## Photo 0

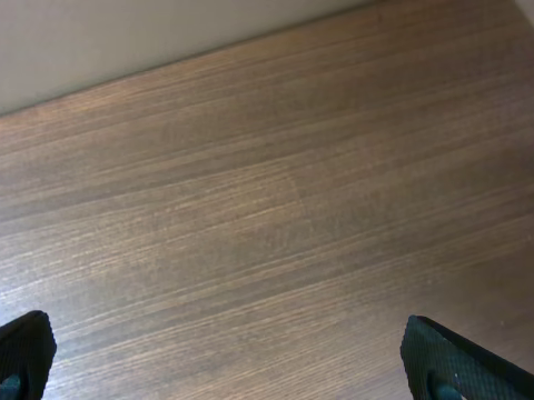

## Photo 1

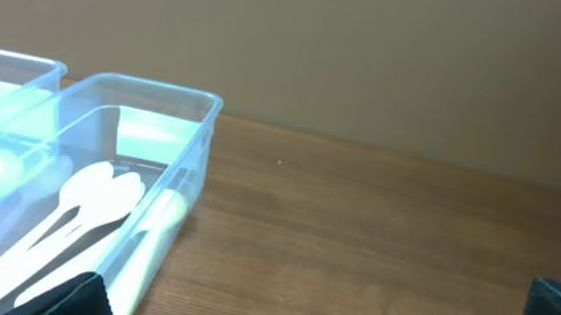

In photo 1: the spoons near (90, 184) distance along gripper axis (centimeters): 26.7
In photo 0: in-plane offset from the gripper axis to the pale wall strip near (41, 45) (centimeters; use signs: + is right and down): (-15.9, -6.4)
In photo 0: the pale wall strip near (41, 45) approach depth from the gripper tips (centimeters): 25.8
